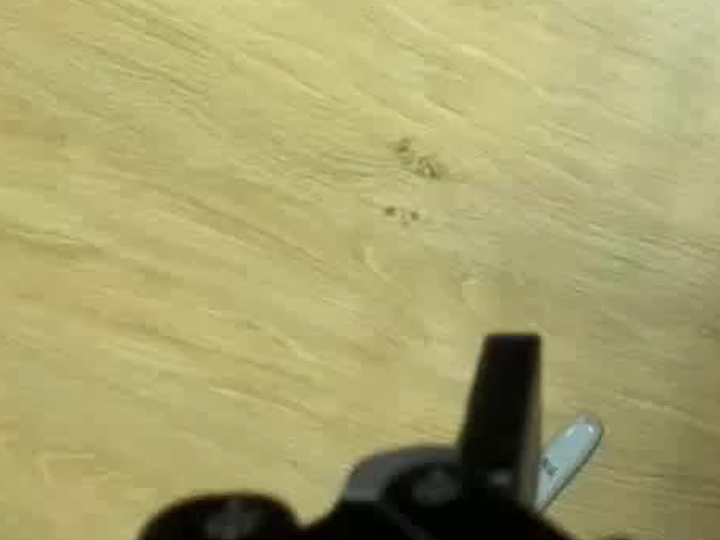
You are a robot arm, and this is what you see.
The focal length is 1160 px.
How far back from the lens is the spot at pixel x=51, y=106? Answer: ~0.594 m
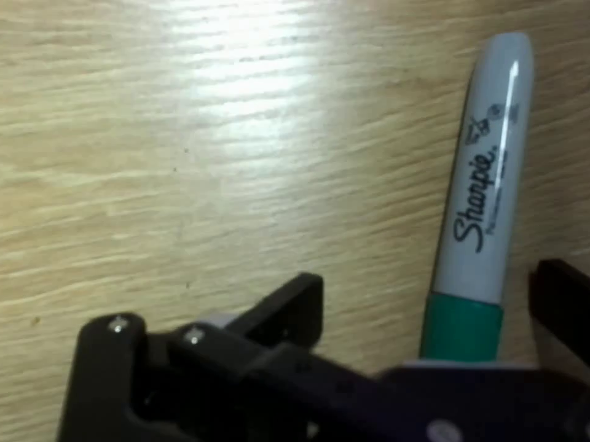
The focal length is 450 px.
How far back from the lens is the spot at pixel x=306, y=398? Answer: ~0.087 m
